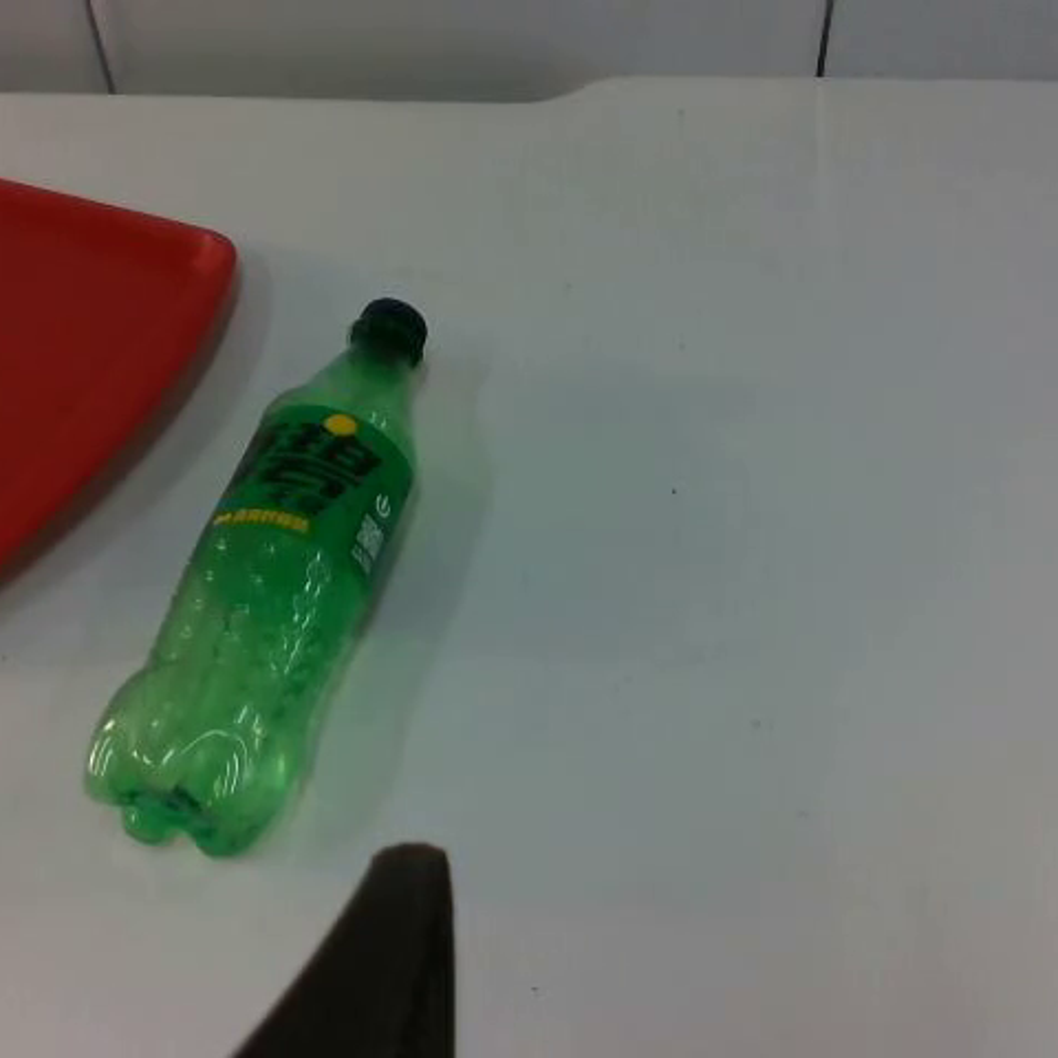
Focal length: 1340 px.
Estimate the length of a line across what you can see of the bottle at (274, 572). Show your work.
Actual size: about 5.9 cm
Edge pixels: (204, 535), (359, 618)
Size in the image = sqrt((359 - 204)^2 + (618 - 535)^2) = 176 px
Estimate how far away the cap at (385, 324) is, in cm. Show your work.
Actual size: about 2.7 cm
Edge pixels: (363, 314), (423, 341)
Size in the image = sqrt((423 - 363)^2 + (341 - 314)^2) = 66 px
Distance from the camera = focal length * actual size / size in the image = 1340 * 2.7 / 66 = 54.8 cm
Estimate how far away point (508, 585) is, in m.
0.503
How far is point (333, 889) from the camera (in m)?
0.424
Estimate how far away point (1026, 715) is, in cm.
45.5
